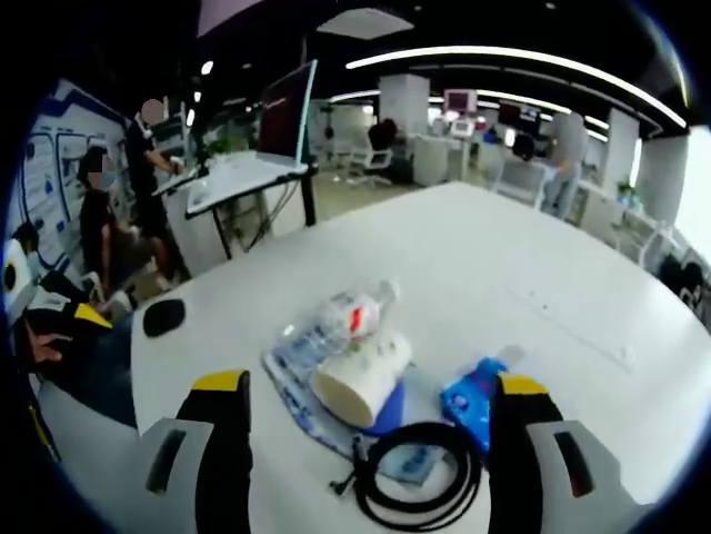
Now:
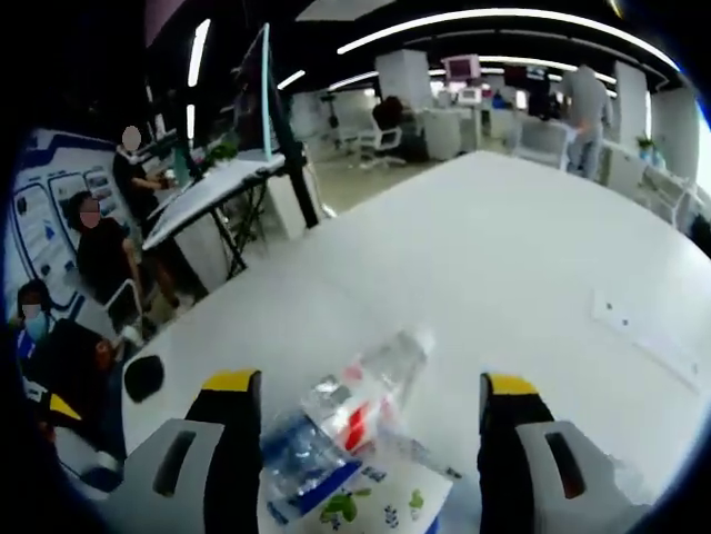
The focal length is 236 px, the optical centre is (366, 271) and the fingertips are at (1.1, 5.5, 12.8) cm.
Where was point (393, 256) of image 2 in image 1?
[379, 249]
